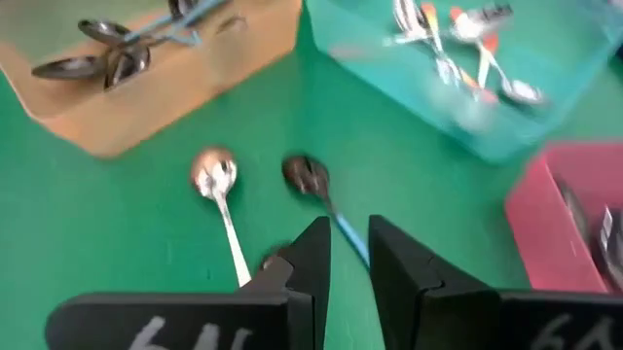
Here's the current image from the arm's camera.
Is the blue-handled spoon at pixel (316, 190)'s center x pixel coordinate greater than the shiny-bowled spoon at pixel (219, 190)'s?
yes
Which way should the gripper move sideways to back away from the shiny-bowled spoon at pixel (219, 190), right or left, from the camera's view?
right
